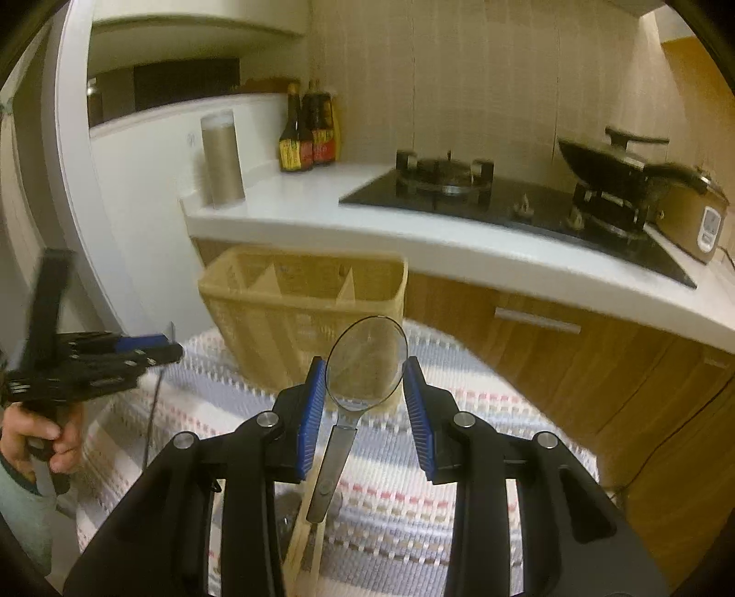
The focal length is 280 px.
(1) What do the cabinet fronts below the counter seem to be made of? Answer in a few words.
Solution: Brown wood or wood-look panels
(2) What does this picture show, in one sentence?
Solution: A gripper with blue-padded jaws is at work in a kitchen, above a table with a striped cloth and a divided basket, with a stove and counter behind and another hand-held gripper at the left.
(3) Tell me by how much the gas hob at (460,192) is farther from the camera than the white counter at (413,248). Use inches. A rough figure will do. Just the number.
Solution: 6
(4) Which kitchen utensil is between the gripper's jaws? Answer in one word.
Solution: Strainer
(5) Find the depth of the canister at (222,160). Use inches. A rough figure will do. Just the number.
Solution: 18
